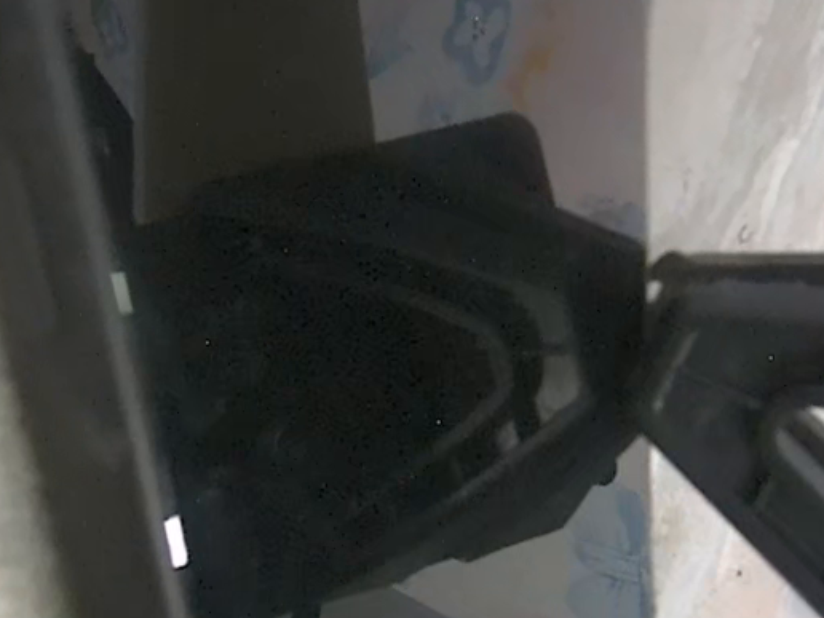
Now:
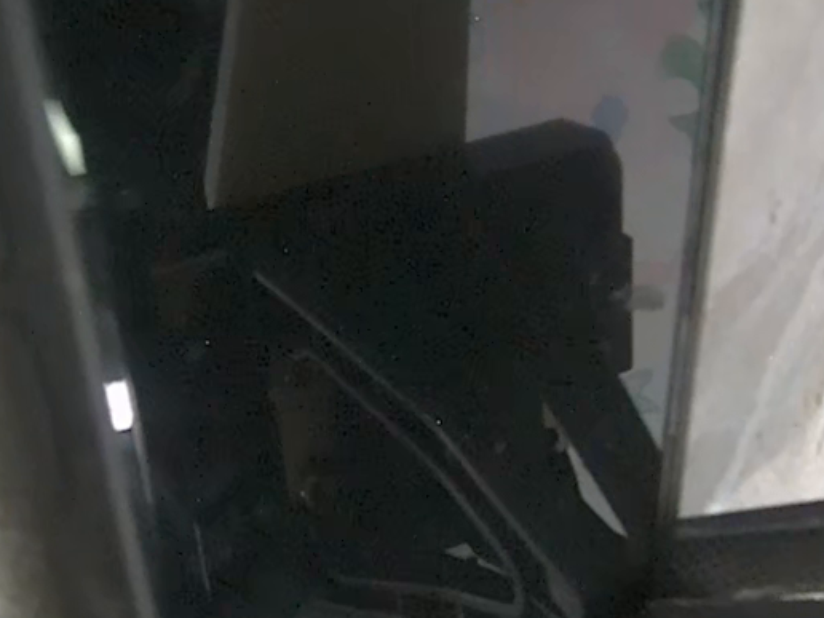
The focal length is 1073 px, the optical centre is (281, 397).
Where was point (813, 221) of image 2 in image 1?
[720, 191]
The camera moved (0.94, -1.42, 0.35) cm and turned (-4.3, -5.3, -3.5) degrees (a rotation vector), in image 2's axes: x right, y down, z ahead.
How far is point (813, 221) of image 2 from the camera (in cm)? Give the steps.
In image 1: (720, 191)
Lens distortion: small, but non-square pixels can throw off triangulation
Depth by eye ~ 15.8 cm
